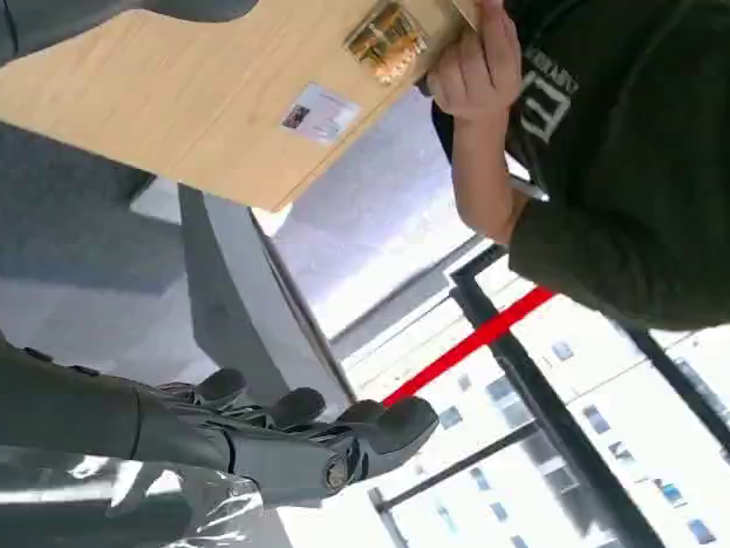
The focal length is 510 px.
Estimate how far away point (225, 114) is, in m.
0.457
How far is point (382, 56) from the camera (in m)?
0.467
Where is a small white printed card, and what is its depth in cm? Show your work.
Position in the image: (319, 114)
Opposite edges: (309, 138), (332, 92)
Size in pixels = sqrt((332 - 309)^2 + (138 - 92)^2) = 51 px
Actual size: about 5.3 cm
Depth = focal length * actual size / size in pixels = 510 * 5.3 / 51 = 53.0 cm
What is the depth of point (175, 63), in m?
0.390
